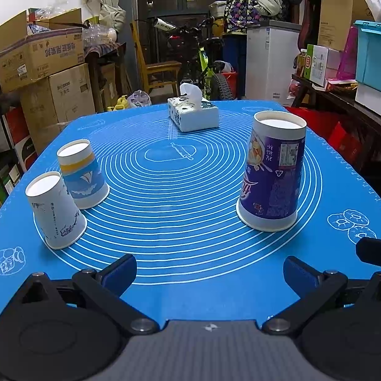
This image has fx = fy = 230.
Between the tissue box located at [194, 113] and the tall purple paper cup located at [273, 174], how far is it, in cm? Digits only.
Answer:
30.5
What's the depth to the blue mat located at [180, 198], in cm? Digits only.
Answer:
31.5
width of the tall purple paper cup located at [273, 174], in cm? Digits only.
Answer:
6.0
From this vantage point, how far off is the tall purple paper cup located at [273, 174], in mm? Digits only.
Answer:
225
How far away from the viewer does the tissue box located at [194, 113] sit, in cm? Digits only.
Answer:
46.6
